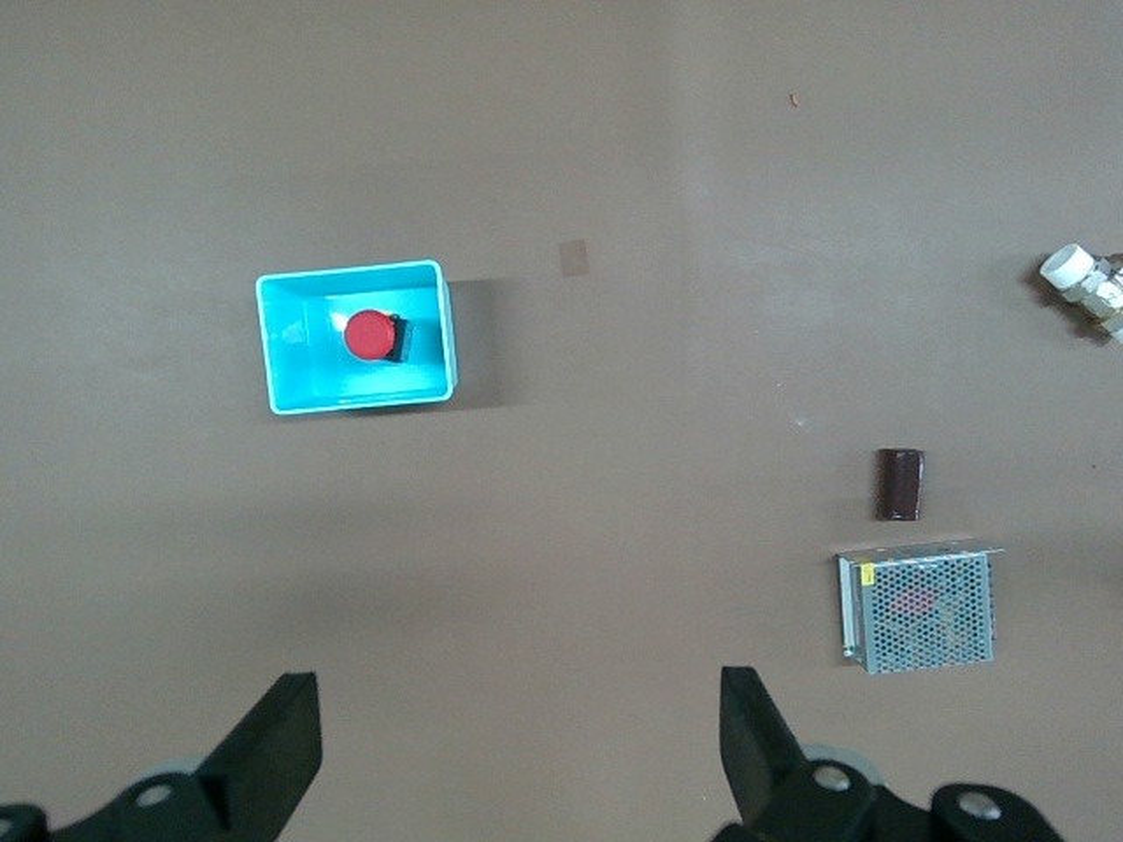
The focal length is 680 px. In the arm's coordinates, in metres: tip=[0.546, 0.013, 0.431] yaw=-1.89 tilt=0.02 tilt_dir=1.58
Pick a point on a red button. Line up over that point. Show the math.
Red button: pixel (369, 334)
Spot straight below the gripper: (564, 452)
Gap right in the image ≈ -0.145 m
Gap up in the image ≈ 0.103 m
Image right, in the arm's axes = (cos(yaw), sin(yaw)) = (cos(-1.89), sin(-1.89)) = (-0.314, -0.949)
Image up, in the arm's axes = (-sin(yaw), cos(yaw)) = (0.949, -0.314)
Move = gap right × image right + gap up × image up = -0.145 × (-0.314, -0.949) + 0.103 × (0.949, -0.314) = (0.143, 0.105) m
Goal = tip + move = (0.546, 0.013) + (0.143, 0.105) = (0.689, 0.118) m
Distance to move = √(0.143² + 0.105²) = 0.177 m
Already lined up (within 0.02 m)? 0.177 ≥ 0.02, so no
